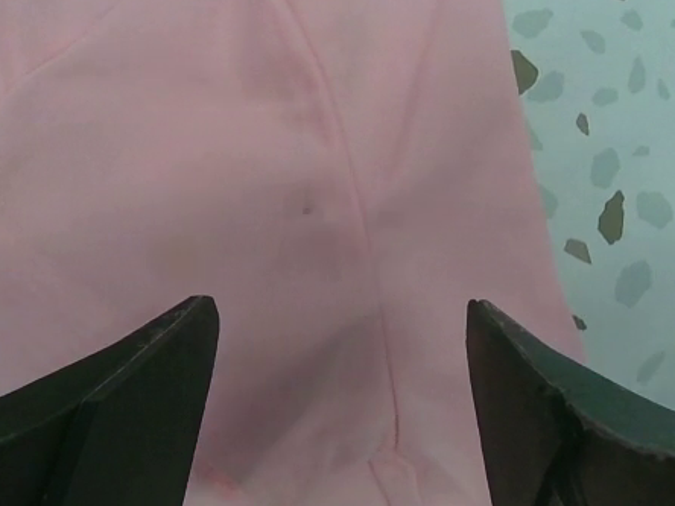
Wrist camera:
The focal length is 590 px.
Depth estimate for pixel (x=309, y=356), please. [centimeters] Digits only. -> 20.2
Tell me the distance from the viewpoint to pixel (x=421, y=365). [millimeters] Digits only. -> 211
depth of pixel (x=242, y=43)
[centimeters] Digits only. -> 18.8
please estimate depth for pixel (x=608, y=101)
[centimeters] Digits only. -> 21.9
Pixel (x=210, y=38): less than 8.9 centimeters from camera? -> no
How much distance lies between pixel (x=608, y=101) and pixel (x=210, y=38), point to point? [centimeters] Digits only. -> 14.9
